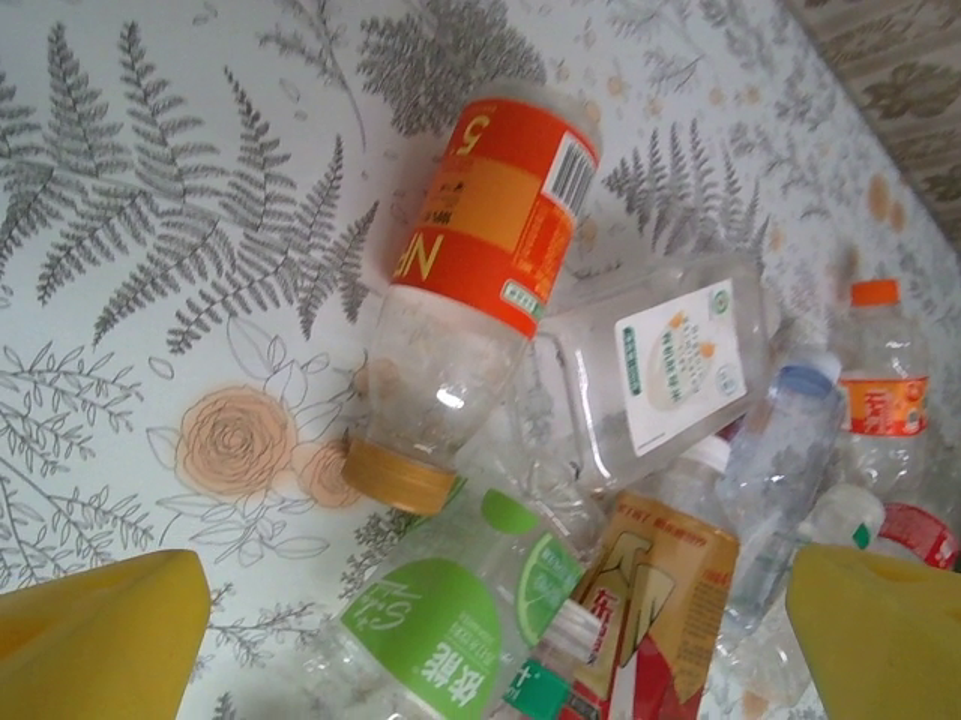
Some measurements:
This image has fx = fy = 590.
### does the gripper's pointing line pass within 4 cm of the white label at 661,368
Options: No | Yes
No

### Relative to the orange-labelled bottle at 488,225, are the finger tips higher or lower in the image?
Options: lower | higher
lower

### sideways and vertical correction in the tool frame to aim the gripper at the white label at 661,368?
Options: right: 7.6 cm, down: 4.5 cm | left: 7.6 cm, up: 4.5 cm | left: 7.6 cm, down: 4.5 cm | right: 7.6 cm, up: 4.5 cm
right: 7.6 cm, down: 4.5 cm

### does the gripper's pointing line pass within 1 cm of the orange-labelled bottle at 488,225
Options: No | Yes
No

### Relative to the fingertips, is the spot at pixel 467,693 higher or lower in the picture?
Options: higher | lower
lower

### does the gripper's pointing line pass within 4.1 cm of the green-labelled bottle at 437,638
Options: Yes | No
No

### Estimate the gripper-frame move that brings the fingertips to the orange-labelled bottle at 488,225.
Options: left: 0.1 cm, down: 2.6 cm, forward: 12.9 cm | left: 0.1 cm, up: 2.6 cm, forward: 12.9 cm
left: 0.1 cm, up: 2.6 cm, forward: 12.9 cm

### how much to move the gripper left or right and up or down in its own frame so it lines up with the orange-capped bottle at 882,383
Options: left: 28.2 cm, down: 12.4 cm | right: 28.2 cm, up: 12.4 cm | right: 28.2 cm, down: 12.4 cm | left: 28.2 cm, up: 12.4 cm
right: 28.2 cm, down: 12.4 cm

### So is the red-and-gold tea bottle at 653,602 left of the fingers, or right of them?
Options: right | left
right

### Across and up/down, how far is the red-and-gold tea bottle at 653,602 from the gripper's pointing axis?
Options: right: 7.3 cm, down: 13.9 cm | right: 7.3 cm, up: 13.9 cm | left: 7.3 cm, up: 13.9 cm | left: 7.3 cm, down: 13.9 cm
right: 7.3 cm, down: 13.9 cm

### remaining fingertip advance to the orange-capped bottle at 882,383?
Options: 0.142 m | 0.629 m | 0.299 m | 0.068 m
0.299 m

